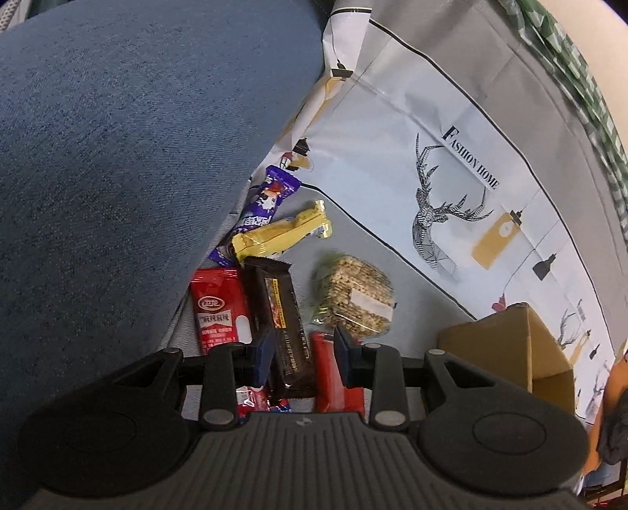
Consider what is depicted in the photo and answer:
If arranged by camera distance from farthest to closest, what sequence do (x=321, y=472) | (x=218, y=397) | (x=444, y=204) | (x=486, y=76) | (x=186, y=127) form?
(x=444, y=204) > (x=486, y=76) > (x=186, y=127) > (x=218, y=397) > (x=321, y=472)

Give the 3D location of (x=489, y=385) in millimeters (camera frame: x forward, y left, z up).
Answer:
(65, -52, -35)

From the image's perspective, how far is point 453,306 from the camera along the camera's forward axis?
1.290ft

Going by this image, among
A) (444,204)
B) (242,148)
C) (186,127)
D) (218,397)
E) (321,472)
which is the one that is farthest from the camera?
(444,204)

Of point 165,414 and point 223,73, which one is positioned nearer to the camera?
point 165,414

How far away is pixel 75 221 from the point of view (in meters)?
0.061

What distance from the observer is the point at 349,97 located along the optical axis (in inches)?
14.46

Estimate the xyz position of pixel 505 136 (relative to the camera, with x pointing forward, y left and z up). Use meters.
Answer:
(0.361, -0.327, 0.206)

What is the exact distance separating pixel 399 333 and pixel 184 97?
1.007 feet

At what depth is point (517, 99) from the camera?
1.039 feet

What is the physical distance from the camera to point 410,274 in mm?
369

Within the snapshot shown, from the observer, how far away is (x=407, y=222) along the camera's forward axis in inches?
16.53

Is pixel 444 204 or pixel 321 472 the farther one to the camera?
pixel 444 204

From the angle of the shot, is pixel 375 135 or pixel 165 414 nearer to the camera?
pixel 165 414

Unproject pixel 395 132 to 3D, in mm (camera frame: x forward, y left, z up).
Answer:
(391, -134, 195)

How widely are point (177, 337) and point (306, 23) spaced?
0.323m

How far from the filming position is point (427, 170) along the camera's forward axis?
419mm

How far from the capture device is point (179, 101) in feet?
0.318

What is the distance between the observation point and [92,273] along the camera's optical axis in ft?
0.219

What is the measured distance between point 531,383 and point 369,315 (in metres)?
0.187

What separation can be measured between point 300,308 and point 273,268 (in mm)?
48

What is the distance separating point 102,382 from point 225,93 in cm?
13.3

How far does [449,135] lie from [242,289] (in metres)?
0.385
